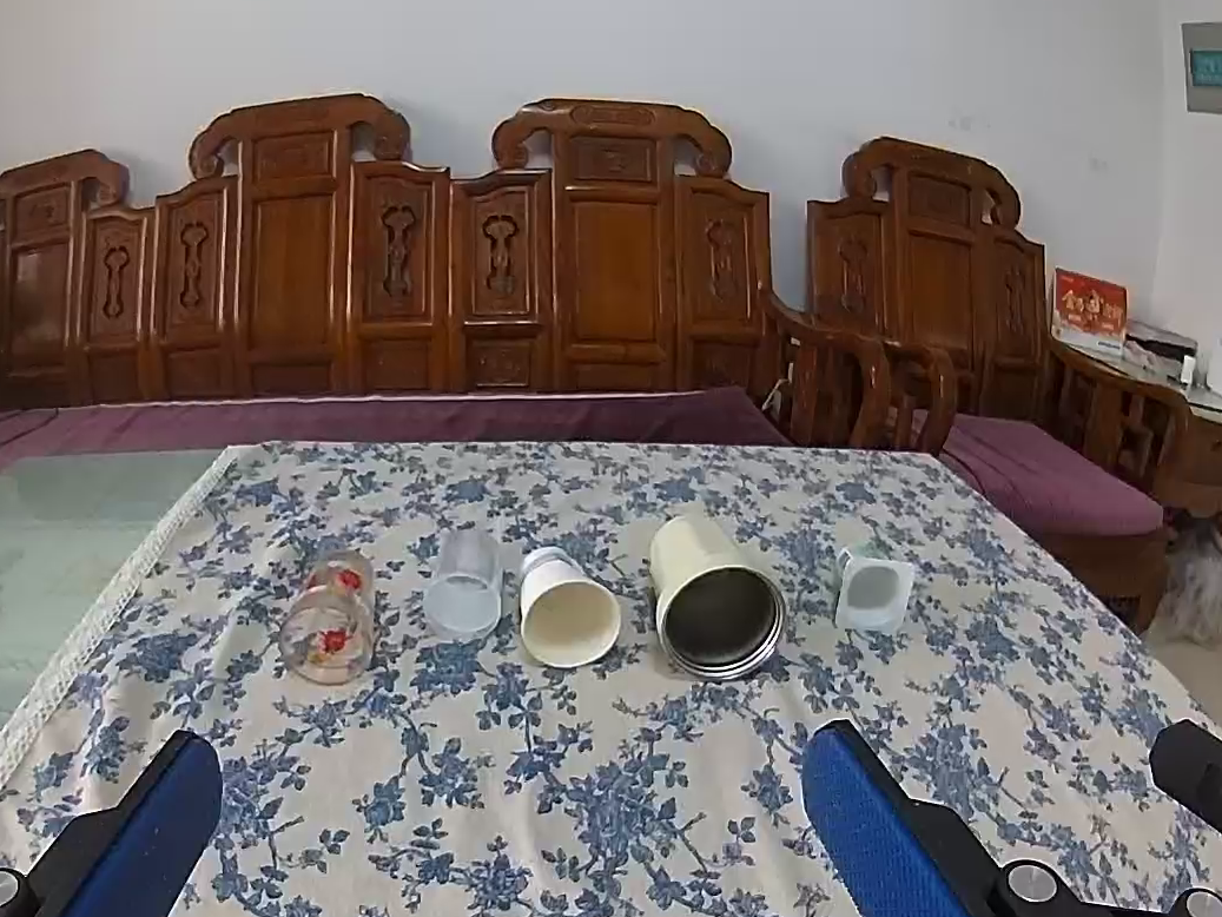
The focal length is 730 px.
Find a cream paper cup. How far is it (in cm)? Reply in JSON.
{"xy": [565, 607], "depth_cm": 51.8}
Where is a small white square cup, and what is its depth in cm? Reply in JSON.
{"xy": [876, 591], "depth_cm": 55.3}
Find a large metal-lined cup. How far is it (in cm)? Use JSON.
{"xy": [712, 615], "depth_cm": 52.6}
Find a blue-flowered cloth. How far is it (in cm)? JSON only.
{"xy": [515, 846], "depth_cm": 37.8}
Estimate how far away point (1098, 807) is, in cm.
35.2
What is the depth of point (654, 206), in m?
1.465
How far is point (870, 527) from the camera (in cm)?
73.3
